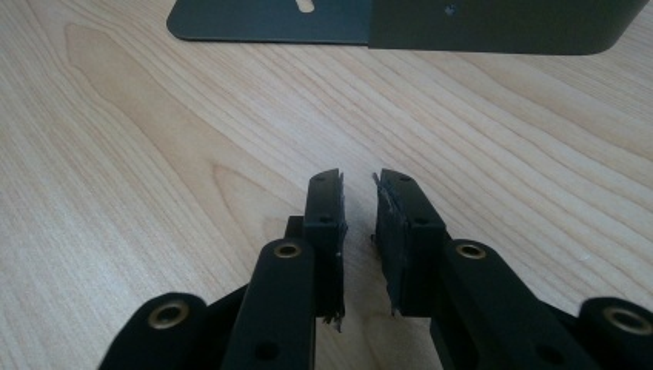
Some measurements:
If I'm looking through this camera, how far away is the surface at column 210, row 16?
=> About 17.0 centimetres from the camera.
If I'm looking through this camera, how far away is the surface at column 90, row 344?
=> About 9.7 centimetres from the camera.
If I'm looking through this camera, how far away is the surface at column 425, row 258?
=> About 7.1 centimetres from the camera.
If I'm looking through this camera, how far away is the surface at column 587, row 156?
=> About 12.4 centimetres from the camera.
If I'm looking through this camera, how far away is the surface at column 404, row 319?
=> About 9.8 centimetres from the camera.
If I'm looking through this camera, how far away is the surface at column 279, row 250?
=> About 6.6 centimetres from the camera.
